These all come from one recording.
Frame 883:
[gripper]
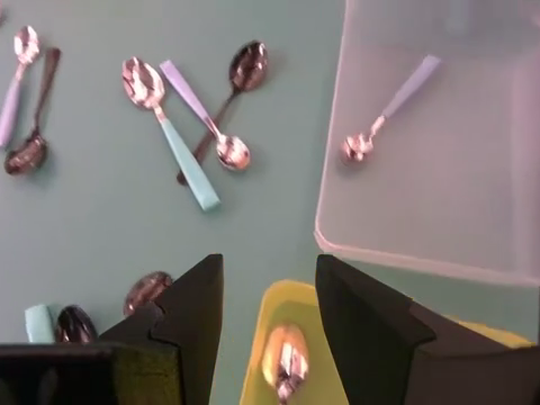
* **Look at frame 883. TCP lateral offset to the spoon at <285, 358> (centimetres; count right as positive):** 2.8
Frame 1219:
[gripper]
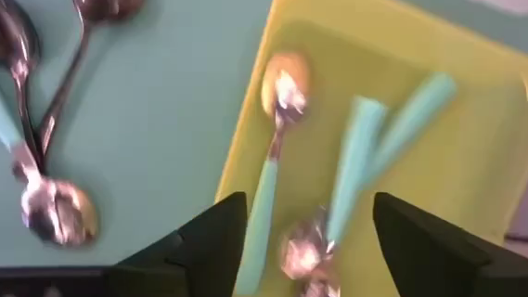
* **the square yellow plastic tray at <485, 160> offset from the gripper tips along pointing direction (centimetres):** 10.8
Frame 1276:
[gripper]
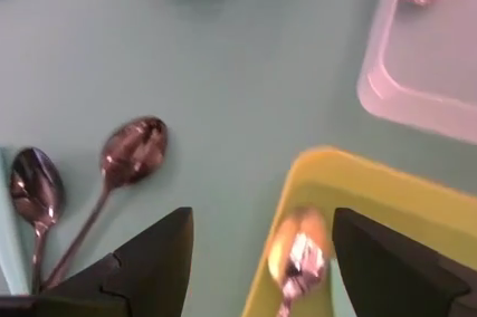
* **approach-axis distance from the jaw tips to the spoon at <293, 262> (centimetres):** 9.4
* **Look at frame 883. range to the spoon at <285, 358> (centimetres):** 29.5
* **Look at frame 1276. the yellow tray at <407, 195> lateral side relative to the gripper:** right
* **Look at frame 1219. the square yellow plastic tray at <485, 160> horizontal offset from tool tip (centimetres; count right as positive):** 13.8
